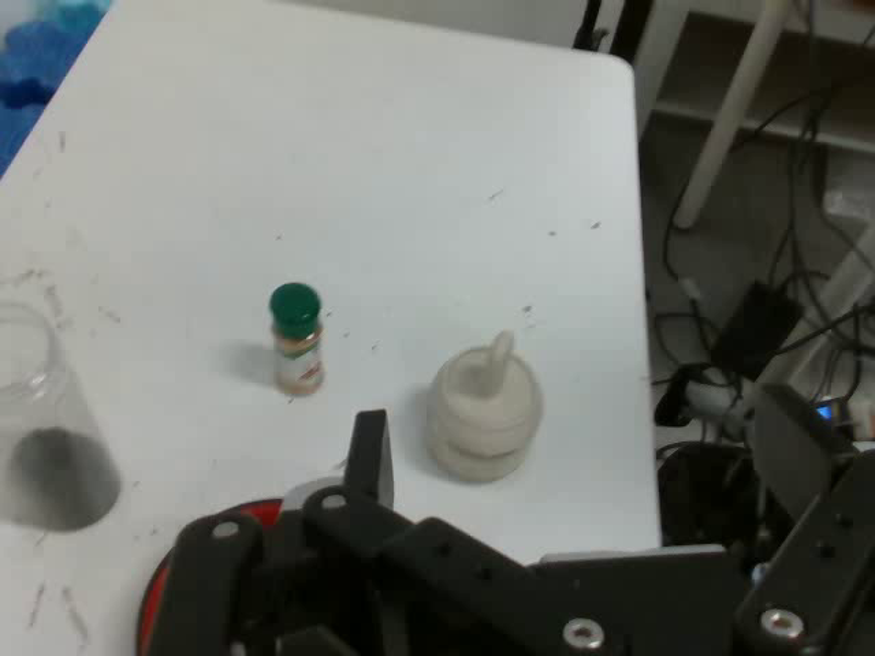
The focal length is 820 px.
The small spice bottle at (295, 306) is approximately 3.2 cm in width.
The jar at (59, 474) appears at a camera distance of 50.3 cm.
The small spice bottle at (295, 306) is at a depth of 57.5 cm.
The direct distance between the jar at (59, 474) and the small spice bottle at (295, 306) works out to 18.0 cm.
